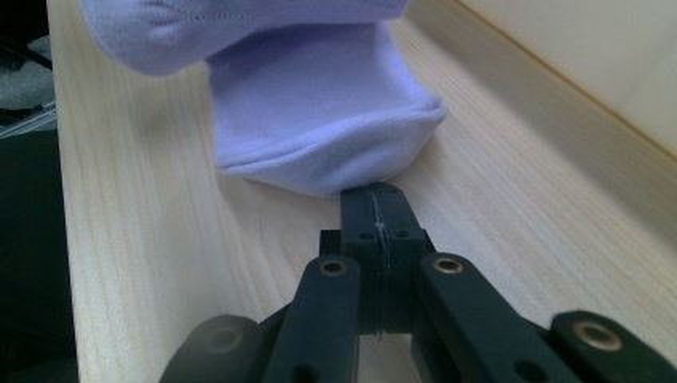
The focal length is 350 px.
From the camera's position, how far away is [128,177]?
13.8 centimetres

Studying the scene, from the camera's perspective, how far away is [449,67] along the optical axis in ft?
0.48

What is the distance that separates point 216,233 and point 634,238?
13.2cm

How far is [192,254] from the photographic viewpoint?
11.8cm

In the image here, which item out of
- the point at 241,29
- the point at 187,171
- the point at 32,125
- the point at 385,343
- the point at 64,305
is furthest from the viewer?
the point at 32,125

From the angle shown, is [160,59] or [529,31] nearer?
[160,59]

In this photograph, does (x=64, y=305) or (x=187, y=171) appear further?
(x=64, y=305)

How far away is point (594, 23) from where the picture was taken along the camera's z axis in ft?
0.36

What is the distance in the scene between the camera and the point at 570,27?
12.0 cm

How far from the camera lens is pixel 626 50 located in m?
0.11

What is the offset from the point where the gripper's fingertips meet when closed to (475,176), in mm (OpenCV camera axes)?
(39, -12, 8)

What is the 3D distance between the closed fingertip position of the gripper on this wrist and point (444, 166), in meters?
0.04

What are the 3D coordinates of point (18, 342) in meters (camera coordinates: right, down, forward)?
(-0.215, 0.102, 0.233)

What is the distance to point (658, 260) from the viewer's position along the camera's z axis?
9.9cm

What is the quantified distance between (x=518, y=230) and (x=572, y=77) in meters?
0.07

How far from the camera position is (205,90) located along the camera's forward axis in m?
0.16

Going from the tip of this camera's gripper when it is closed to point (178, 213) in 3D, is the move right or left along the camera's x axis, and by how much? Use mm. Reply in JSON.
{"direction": "left", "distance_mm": 67}

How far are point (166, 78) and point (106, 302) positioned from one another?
106mm

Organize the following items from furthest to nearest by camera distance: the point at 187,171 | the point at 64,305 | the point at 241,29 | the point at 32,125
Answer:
the point at 32,125
the point at 64,305
the point at 187,171
the point at 241,29

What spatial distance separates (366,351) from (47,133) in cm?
34.1

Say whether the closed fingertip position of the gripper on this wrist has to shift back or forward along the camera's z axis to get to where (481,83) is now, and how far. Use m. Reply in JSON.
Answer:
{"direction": "forward", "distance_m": 0.028}

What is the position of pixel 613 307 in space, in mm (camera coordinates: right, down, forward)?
(76, 32, 94)

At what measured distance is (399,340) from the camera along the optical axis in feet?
0.31

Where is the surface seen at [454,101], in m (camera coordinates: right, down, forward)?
(0.046, -0.036, 0.138)

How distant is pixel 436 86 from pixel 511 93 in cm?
2.9

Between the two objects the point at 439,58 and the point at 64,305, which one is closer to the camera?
the point at 439,58
